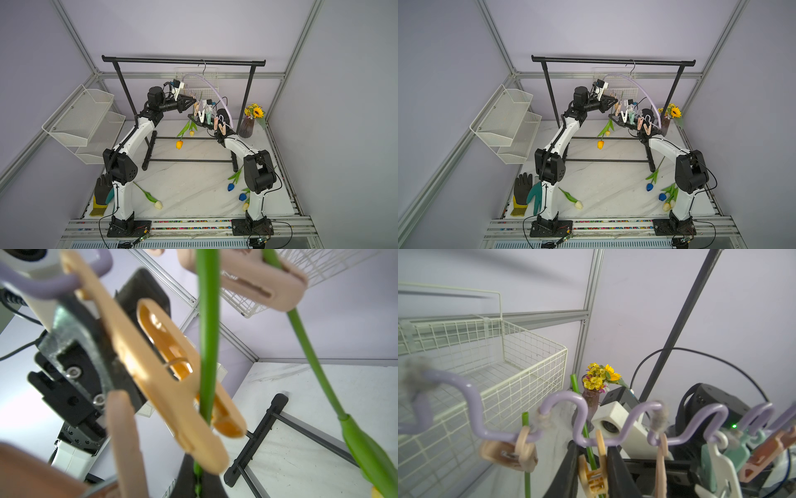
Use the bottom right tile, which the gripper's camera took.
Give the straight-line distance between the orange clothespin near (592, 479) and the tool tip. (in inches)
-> 0.6 in
